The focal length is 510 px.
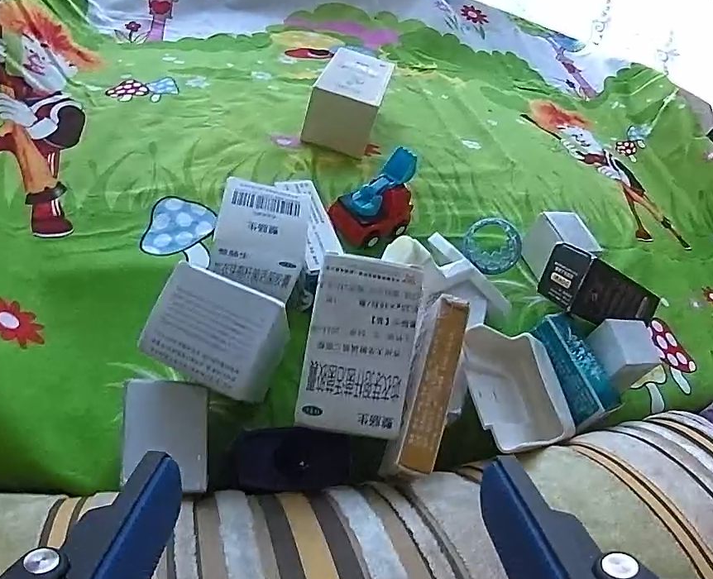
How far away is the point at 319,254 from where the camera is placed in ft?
0.885

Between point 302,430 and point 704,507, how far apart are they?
192 mm

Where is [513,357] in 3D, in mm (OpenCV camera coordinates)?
(89, 37, 277)

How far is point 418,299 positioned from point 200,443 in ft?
0.334

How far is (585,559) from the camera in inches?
2.81

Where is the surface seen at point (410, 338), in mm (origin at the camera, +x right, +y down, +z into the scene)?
(21, 19, 197)

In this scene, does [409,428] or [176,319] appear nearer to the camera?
[176,319]

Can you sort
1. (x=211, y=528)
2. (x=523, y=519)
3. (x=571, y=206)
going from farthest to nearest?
(x=571, y=206) > (x=211, y=528) > (x=523, y=519)

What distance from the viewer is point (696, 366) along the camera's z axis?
36.7cm

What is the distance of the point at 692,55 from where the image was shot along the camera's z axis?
854 millimetres

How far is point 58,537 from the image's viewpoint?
140 millimetres

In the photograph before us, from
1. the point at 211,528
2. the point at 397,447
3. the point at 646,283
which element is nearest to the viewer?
the point at 211,528

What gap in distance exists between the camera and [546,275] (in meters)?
0.325

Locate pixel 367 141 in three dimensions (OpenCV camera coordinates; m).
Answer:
(0.009, -0.115, 0.384)

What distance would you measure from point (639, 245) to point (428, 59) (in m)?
0.337

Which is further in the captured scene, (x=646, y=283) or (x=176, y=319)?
(x=646, y=283)

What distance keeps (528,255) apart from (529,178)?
12.9 cm

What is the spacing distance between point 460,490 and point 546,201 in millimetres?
326

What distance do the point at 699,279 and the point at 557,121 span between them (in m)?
0.266

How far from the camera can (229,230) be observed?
0.214 m

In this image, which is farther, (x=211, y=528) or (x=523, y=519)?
(x=211, y=528)

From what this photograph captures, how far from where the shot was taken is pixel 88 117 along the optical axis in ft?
1.145

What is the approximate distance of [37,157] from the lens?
30.2 centimetres
